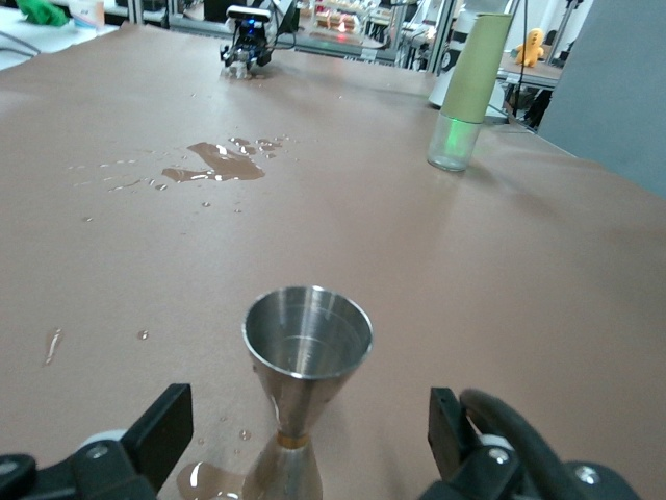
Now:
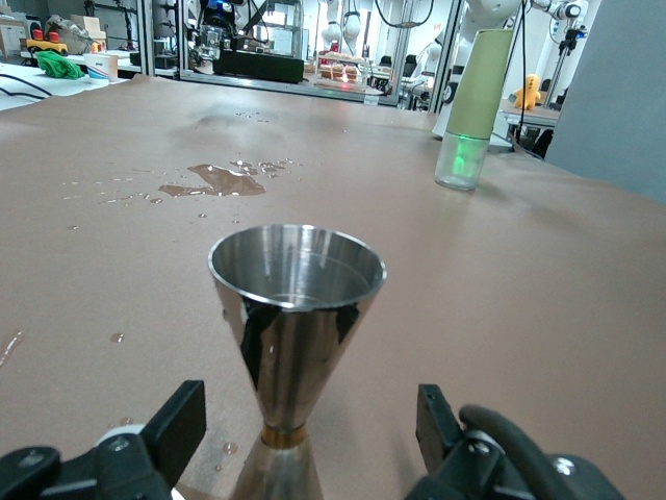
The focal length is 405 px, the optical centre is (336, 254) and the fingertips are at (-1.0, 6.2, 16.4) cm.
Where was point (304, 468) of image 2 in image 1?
[307, 461]
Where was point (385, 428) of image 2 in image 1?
[371, 416]
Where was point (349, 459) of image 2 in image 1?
[340, 444]
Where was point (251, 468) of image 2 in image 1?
[267, 459]
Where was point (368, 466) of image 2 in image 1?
[356, 449]
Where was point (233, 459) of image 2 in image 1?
[248, 444]
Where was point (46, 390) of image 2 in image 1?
[90, 384]
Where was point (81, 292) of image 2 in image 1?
[105, 289]
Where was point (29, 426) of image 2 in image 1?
[82, 416]
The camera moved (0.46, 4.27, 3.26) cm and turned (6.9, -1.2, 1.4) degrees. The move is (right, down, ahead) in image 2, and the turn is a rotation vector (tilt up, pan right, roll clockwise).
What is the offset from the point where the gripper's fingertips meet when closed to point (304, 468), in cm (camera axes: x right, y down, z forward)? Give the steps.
Match in image 1: (307, 461)
Lens distortion: small
Corrected for the turn = (307, 461) rotated by (-6.9, 1.2, -1.4) degrees = (320, 527)
Shift in y = 527 - 468 = 59 px
Pixels from centre = 527 - 254 = 273 px
Depth = (focal length · move down - pixels from centre · move ahead) / shift = (405 · 4.27 - 273 · 3.26) / 59 = (1729.35 - 889.98) / 59 = 839.37 / 59 = 14.2 cm
Right of the camera = (x - centre x) · depth / focal length = (304 - 336) · 14.2 / 405 = -1.1 cm
Down from the camera = (y - centre y) · depth / focal length = (468 - 254) · 14.2 / 405 = 7.5 cm
From the fingertips = (right, down, depth) - fingertips = (-1.1, 7.5, 14.2) - (-1.0, 6.2, 16.4) = (-0.1, 1.3, -2.2) cm
Between the fingers? maybe
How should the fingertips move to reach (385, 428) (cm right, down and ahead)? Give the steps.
Match in image 1: (371, 416)
Lens distortion: small
Corrected for the turn = (371, 416) rotated by (-6.9, 1.2, -1.4) degrees = (387, 475)
Shift in y = 475 - 428 = 47 px
Pixels from centre = 475 - 254 = 221 px
Depth = (focal length · move down - pixels from centre · move ahead) / shift = (405 · 4.27 - 221 · 3.26) / 47 = (1729.35 - 720.46) / 47 = 1008.89 / 47 = 21.5 cm
Right of the camera = (x - centre x) · depth / focal length = (385 - 336) · 21.5 / 405 = 2.6 cm
Down from the camera = (y - centre y) · depth / focal length = (428 - 254) · 21.5 / 405 = 9.2 cm
From the fingertips = (right, down, depth) - fingertips = (2.6, 9.2, 21.5) - (-1.0, 6.2, 16.4) = (3.6, 3.0, 5.1) cm
Between the fingers? no
